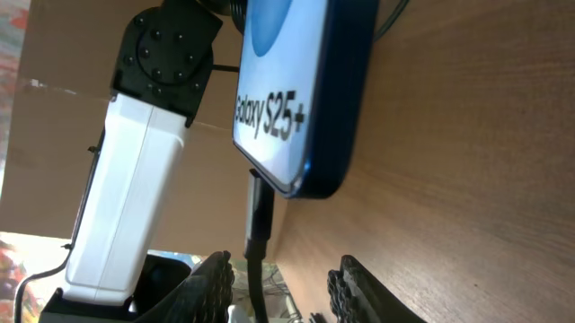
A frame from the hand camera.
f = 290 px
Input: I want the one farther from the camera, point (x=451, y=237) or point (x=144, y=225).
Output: Point (x=451, y=237).
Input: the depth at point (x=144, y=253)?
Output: About 25.4 cm.
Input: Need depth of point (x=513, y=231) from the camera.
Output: About 30.3 cm.
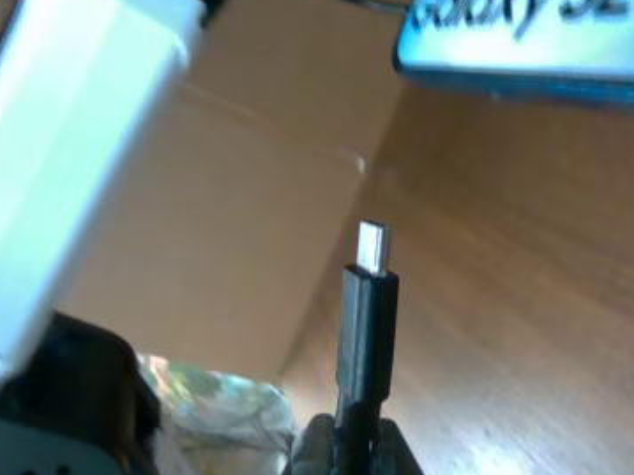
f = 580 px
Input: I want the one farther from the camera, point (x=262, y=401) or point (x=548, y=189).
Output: Point (x=262, y=401).
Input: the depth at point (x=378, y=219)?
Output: About 80.3 cm.
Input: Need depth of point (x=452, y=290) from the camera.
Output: About 59.1 cm.
